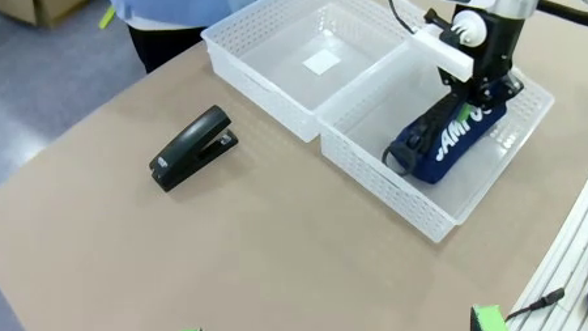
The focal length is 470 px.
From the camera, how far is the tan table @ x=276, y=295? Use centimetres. 52.0 centimetres
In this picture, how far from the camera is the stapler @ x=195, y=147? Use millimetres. 563 millimetres
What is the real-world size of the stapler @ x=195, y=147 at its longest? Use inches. 4.7 inches
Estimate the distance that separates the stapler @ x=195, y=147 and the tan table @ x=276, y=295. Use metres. 0.202 metres
